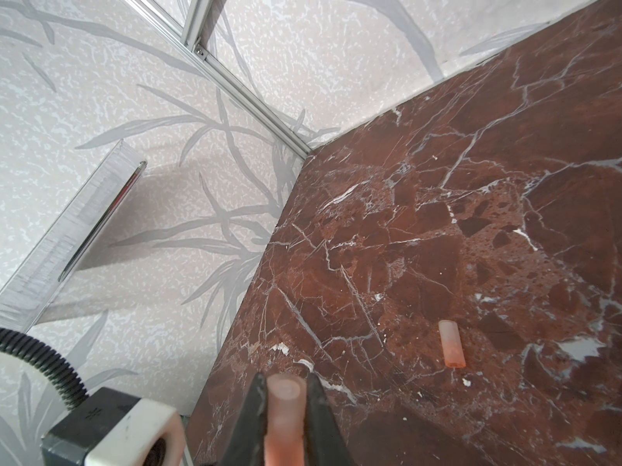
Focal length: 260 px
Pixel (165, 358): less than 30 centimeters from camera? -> No
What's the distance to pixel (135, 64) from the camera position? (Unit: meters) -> 0.556 meters
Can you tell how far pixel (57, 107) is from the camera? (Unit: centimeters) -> 46.9 centimeters
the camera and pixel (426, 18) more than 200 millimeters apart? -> Yes
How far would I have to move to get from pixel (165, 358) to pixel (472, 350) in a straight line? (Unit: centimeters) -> 60.0 centimeters
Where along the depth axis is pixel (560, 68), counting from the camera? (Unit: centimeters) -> 32.6 centimeters
